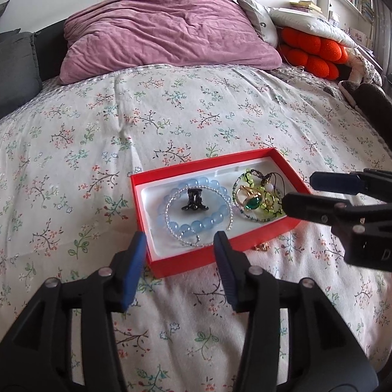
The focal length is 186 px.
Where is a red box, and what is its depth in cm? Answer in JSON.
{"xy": [259, 236], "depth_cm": 16.4}
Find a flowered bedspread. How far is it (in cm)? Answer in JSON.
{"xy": [96, 136], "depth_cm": 29.3}
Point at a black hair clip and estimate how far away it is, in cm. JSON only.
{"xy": [193, 201], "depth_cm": 17.0}
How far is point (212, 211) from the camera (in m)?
0.17
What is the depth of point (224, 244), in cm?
10.0
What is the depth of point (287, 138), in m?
0.30
